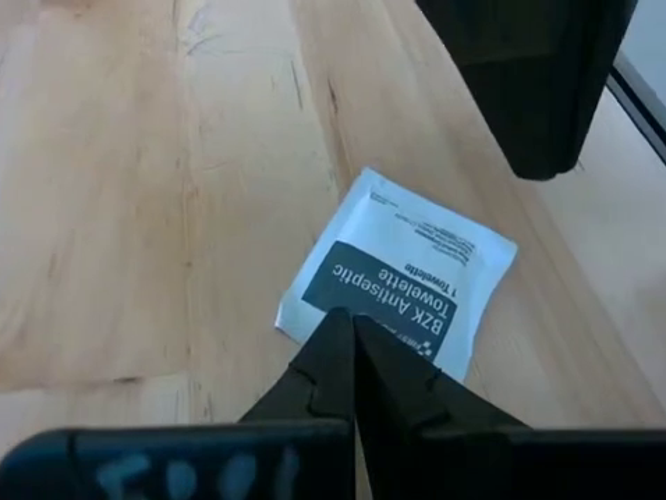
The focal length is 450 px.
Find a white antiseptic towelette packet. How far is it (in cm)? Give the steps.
Location: (413, 265)
Endpoints: (314, 245), (478, 328)
Apparent size = sqrt((478 - 314)**2 + (328 - 245)**2) = 184 px
Real size ~ 4.8 cm
Depth = focal length * real size / apparent size = 450 * 4.8 / 184 = 11.7 cm
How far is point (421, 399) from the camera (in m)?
0.066
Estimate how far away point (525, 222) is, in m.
0.143
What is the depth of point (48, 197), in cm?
11.5
